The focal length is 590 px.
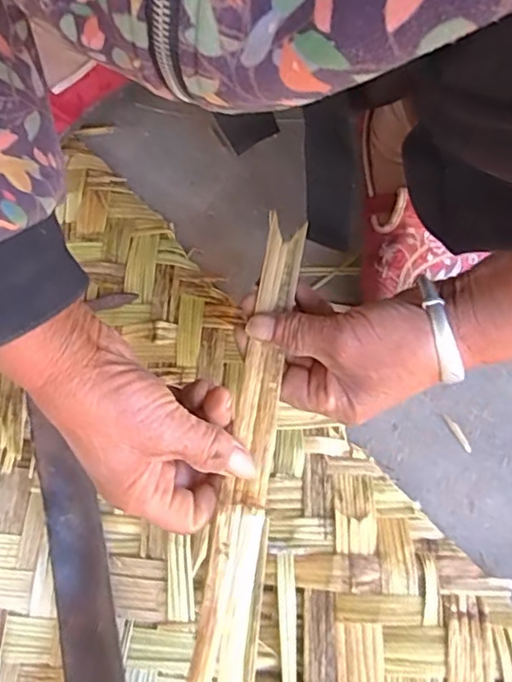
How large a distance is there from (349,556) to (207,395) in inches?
5.73

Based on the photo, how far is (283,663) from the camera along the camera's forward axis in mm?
375

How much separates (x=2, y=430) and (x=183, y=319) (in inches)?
5.71

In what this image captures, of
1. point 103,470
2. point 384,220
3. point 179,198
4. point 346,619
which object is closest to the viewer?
point 103,470

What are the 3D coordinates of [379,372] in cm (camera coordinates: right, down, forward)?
(6.3, 1.5, 31.0)

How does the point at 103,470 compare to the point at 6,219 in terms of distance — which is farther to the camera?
the point at 103,470

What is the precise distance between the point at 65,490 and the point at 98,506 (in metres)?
0.025

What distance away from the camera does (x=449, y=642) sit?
37.1 centimetres

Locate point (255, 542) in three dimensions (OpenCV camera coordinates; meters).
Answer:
(-0.001, 0.105, 0.322)

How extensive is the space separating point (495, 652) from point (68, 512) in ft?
0.911

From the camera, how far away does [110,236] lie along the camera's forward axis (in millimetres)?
453

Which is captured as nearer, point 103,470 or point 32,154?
point 32,154

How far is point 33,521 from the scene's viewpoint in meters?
0.411

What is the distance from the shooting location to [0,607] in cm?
39.8

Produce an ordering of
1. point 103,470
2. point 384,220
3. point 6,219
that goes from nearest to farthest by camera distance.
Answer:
1. point 6,219
2. point 103,470
3. point 384,220

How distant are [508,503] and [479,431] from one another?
50 mm

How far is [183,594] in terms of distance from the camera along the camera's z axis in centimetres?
38.9

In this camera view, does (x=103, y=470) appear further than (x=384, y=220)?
No

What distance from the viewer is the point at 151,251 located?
44.7 centimetres

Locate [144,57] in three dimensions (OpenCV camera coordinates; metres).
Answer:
(-0.036, -0.091, 0.180)

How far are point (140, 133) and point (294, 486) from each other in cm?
31.5

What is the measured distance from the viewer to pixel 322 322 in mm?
325

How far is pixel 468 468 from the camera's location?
0.421m
